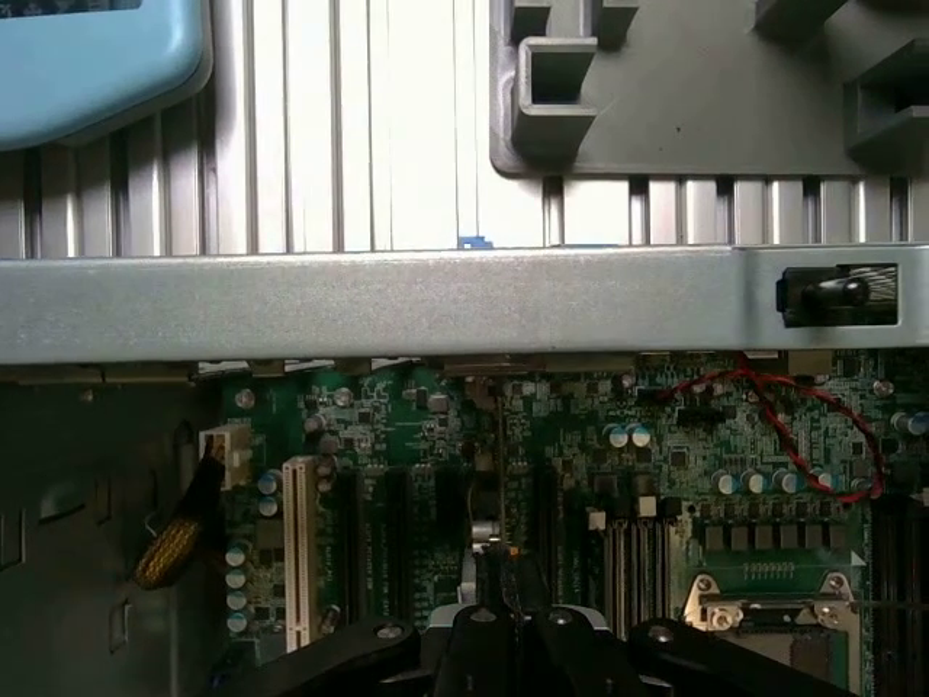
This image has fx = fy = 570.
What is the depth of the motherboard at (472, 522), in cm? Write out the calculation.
True span ≈ 27.5 cm
Endpoints: (227, 522), (874, 522)
Span in pixels = 874 - 227 = 647 px
Depth = focal length * true span / span in pixels = 570 * 27.5 / 647 = 24.2 cm
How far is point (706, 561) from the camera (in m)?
0.241
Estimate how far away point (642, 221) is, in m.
0.262
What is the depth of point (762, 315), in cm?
9.1
